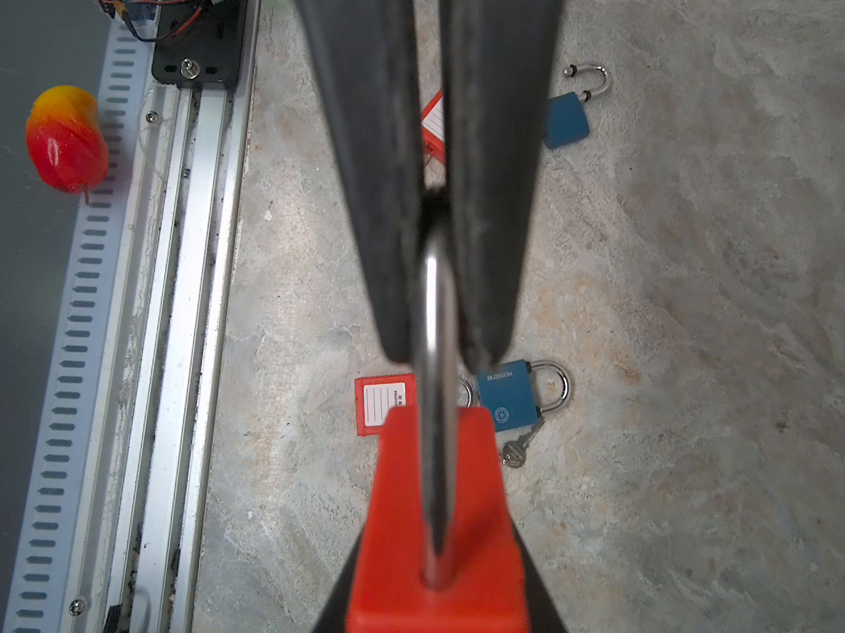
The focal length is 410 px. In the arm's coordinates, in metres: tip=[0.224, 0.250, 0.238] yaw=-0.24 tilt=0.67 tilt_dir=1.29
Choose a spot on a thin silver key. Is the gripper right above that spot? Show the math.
Thin silver key: pixel (516, 447)
Where the gripper would land: (422, 531)
Error right in the image ≈ 0.077 m
Error up in the image ≈ -0.012 m, after correcting for the viewing angle (in raw pixels, the point is above the landing spot)
Image right, in the arm's axes = (cos(yaw), sin(yaw)) = (cos(-0.24), sin(-0.24)) = (0.971, -0.238)
Image up, in the arm's axes = (-sin(yaw), cos(yaw)) = (0.238, 0.971)
Move = error right × image right + error up × image up = 0.077 × (0.971, -0.238) + (-0.012) × (0.238, 0.971) = (0.072, -0.030) m
Target = tip + move = (0.224, 0.250) + (0.072, -0.030) = (0.296, 0.220) m
Length of the move = √(0.072² + (-0.030)²) = 0.078 m
Lined up (within 0.02 m)? 0.078 ≥ 0.02, so no
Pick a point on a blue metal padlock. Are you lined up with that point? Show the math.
Blue metal padlock: pixel (503, 386)
Where the gripper would land: (422, 531)
Error right in the image ≈ 0.066 m
Error up in the image ≈ 0.030 m
Image right, in the arm's axes = (cos(yaw), sin(yaw)) = (cos(-0.24), sin(-0.24)) = (0.971, -0.238)
Image up, in the arm's axes = (-sin(yaw), cos(yaw)) = (0.238, 0.971)
Move = error right × image right + error up × image up = 0.066 × (0.971, -0.238) + 0.030 × (0.238, 0.971) = (0.071, 0.013) m
Target = tip + move = (0.224, 0.250) + (0.071, 0.013) = (0.295, 0.263) m
Length of the move = √(0.071² + 0.013²) = 0.072 m
Lined up (within 0.02 m)? 0.072 ≥ 0.02, so no
